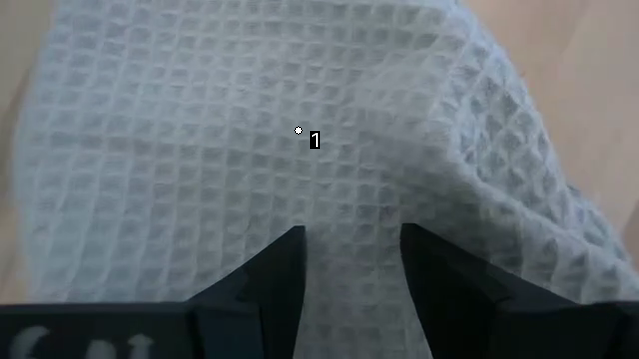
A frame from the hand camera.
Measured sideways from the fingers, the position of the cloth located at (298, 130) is 0.018 m to the left.
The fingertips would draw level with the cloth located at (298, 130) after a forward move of 0.017 m.
